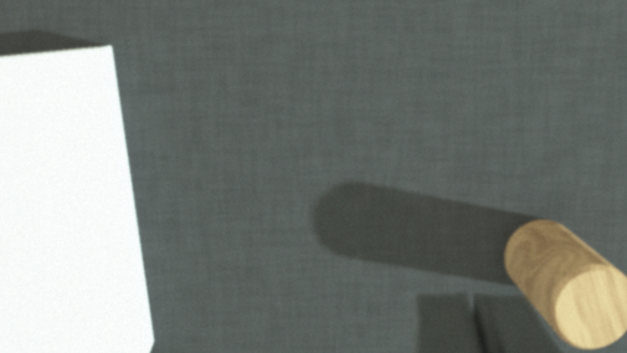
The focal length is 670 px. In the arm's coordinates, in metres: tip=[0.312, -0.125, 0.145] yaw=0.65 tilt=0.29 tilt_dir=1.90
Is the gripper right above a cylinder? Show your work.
Cylinder: pixel (570, 285)
Going straight down, the gripper lands at: (382, 176)
Offset right in the picture ~ 0.038 m
Offset up in the picture ~ -0.016 m
Picture right, in the arm's axes = (cos(yaw), sin(yaw)) = (cos(0.65), sin(0.65)) = (0.796, 0.605)
Picture up, in the arm's axes = (-sin(yaw), cos(yaw)) = (-0.605, 0.796)
Move = offset right * picture right + offset up * picture up = 0.038 * (0.796, 0.605) + (-0.016) * (-0.605, 0.796) = (0.040, 0.010) m
Goal = tip + move = (0.312, -0.125) + (0.040, 0.010) = (0.352, -0.115) m
Distance to move = sqrt(0.040**2 + 0.010**2) = 0.041 m
Lined up (within 0.02 m)? 0.041 >= 0.02, so no
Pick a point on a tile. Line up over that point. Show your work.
Tile: pixel (36, 219)
Going straight down, the gripper lands at: (382, 176)
Offset right in the picture ~ -0.085 m
Offset up in the picture ~ -0.007 m
Picture right, in the arm's axes = (cos(yaw), sin(yaw)) = (cos(0.65), sin(0.65)) = (0.796, 0.605)
Picture up, in the arm's axes = (-sin(yaw), cos(yaw)) = (-0.605, 0.796)
Move = offset right * picture right + offset up * picture up = -0.085 * (0.796, 0.605) + (-0.007) * (-0.605, 0.796) = (-0.063, -0.057) m
Goal = tip + move = (0.312, -0.125) + (-0.063, -0.057) = (0.249, -0.182) m
Distance to move = sqrt((-0.063)**2 + (-0.057)**2) = 0.085 m
Lined up to begin with (within 0.02 m)? 0.085 >= 0.02, so no
